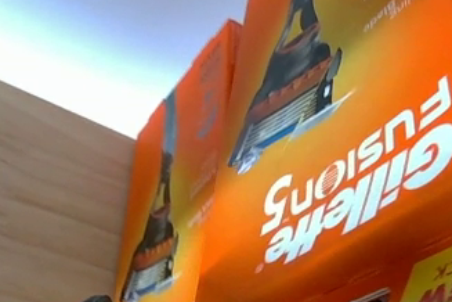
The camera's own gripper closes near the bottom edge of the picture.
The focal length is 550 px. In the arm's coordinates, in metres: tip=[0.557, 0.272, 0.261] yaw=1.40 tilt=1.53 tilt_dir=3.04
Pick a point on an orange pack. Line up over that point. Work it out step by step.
Orange pack: pixel (390, 178)
Where the gripper would land: (224, 300)
Offset right in the image ≈ 0.058 m
Offset up in the image ≈ 0.003 m
Image right, in the arm's axes = (cos(yaw), sin(yaw)) = (cos(1.40), sin(1.40)) = (0.170, 0.985)
Image up, in the arm's axes = (-sin(yaw), cos(yaw)) = (-0.985, 0.170)
Move = offset right × image right + offset up × image up = 0.058 × (0.170, 0.985) + 0.003 × (-0.985, 0.170) = (0.007, 0.058) m
Target = tip + move = (0.557, 0.272) + (0.007, 0.058) = (0.564, 0.330) m
Length of the move = √(0.007² + 0.058²) = 0.058 m
Already lined up (within 0.02 m)? 0.058 ≥ 0.02, so no
